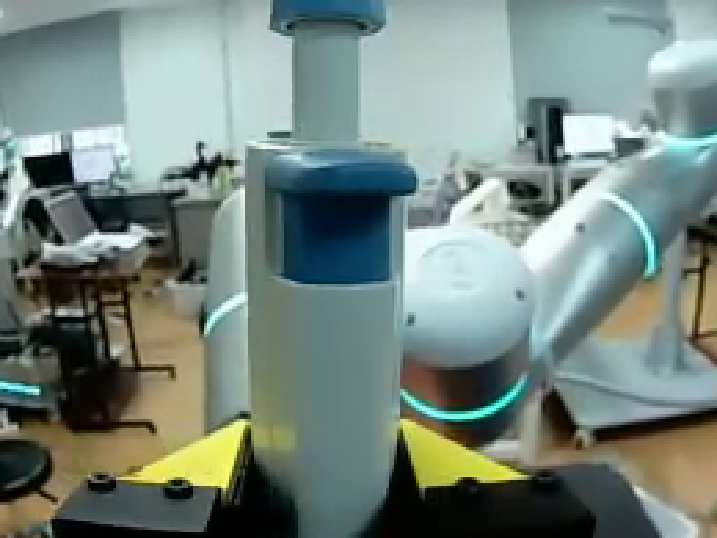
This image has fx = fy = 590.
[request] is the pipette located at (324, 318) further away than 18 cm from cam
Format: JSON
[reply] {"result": false}
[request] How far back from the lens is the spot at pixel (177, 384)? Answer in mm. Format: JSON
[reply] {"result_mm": 2817}
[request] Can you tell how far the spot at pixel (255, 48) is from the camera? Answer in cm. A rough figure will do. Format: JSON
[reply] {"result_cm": 506}
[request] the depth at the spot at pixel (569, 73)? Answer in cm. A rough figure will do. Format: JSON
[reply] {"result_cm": 504}
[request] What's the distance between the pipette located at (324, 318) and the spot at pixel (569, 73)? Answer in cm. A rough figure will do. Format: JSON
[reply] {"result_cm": 563}
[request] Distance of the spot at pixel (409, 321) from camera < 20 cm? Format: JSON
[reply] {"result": false}
